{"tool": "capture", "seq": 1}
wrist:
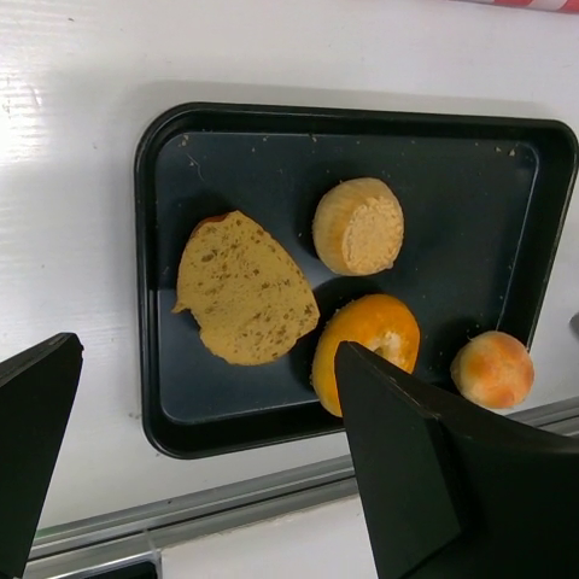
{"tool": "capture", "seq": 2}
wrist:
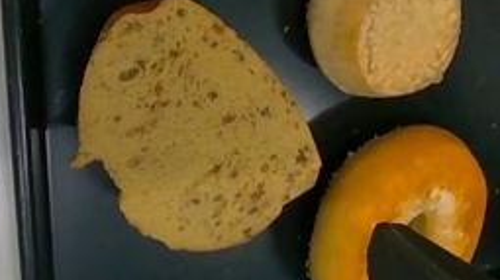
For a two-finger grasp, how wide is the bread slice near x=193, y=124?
Roughly 75 mm

